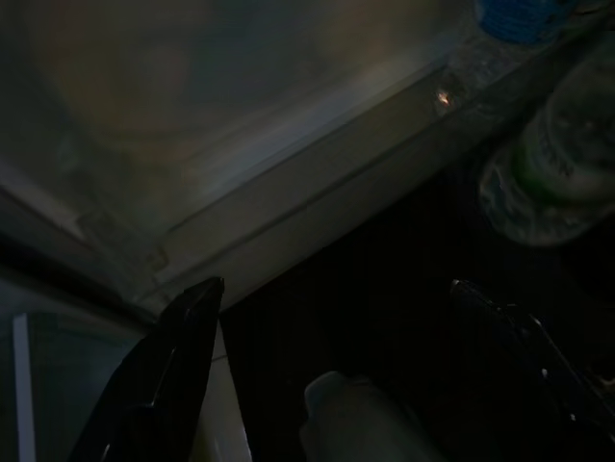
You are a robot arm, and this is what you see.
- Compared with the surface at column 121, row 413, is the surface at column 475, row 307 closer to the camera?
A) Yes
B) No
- B) No
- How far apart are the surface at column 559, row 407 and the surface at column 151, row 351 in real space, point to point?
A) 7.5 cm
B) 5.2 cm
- A) 7.5 cm
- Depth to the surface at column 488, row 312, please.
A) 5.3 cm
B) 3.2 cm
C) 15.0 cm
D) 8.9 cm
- D) 8.9 cm
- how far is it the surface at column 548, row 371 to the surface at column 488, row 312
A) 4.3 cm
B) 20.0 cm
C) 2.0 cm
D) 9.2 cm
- C) 2.0 cm
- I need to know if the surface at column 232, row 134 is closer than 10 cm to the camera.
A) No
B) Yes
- A) No
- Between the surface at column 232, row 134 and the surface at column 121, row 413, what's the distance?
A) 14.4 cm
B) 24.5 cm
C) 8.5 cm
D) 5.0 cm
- B) 24.5 cm
